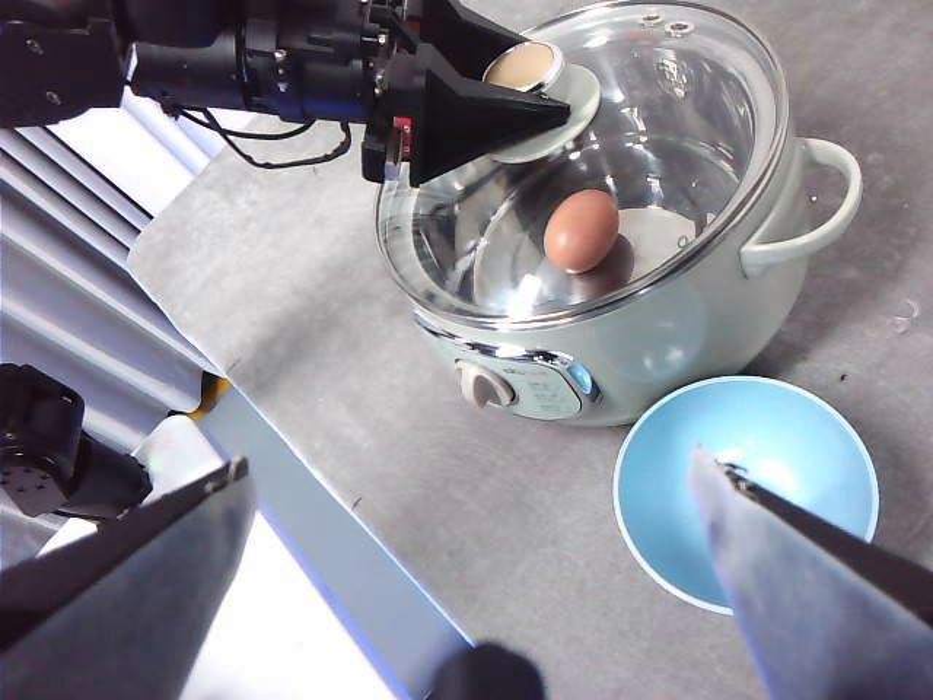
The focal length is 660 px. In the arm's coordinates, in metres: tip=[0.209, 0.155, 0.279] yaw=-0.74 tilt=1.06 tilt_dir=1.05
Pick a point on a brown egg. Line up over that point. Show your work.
Brown egg: pixel (582, 228)
Where the gripper would land: (669, 698)
Offset right in the picture ≈ 0.003 m
Offset up in the picture ≈ 0.243 m
Picture right, in the arm's axes = (cos(yaw), sin(yaw)) = (cos(-0.74), sin(-0.74)) = (0.738, -0.674)
Picture up, in the arm's axes = (-sin(yaw), cos(yaw)) = (0.674, 0.738)
Move = offset right × picture right + offset up × picture up = 0.003 × (0.738, -0.674) + 0.243 × (0.674, 0.738) = (0.166, 0.177) m
Target = tip + move = (0.209, 0.155) + (0.166, 0.177) = (0.375, 0.332) m
Length of the move = √(0.166² + 0.177²) = 0.243 m
Lined up already (within 0.02 m)? 0.243 ≥ 0.02, so no
